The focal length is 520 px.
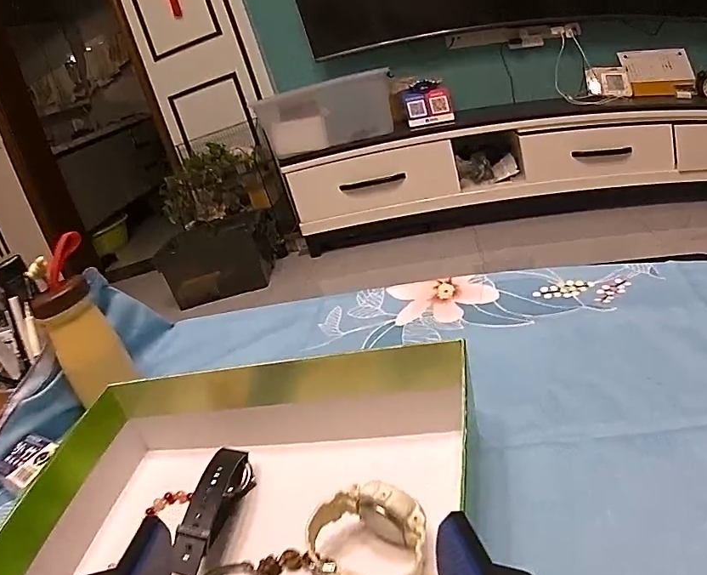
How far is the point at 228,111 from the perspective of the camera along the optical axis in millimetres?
2086

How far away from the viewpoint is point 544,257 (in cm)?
159.1

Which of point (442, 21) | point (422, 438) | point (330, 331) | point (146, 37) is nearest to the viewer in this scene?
point (422, 438)

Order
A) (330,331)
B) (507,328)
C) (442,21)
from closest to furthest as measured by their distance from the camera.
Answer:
(507,328), (330,331), (442,21)

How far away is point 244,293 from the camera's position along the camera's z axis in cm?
189.6

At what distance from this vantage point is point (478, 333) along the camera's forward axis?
1.473 ft

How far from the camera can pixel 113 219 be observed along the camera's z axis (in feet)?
10.626

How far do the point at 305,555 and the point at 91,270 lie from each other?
1.347 feet

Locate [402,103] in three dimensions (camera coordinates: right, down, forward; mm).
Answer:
(189, -696, 1882)

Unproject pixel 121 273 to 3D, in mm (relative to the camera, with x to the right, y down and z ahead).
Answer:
(-1244, -112, 2652)

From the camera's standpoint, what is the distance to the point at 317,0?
1.824 m

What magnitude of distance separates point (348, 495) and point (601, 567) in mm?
144

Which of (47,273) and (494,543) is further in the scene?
(47,273)

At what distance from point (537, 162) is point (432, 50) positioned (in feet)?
2.006

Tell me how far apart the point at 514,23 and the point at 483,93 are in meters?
0.334

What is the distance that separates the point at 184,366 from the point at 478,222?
159.0 centimetres

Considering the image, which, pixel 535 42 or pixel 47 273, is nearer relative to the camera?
pixel 47 273

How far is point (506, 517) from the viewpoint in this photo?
26.8 cm

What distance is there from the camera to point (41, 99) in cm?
344.5

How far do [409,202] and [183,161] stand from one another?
1027mm

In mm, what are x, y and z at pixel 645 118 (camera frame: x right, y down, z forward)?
(1044, -652, 1610)

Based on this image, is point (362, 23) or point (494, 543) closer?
point (494, 543)

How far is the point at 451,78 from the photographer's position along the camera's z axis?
1963 millimetres
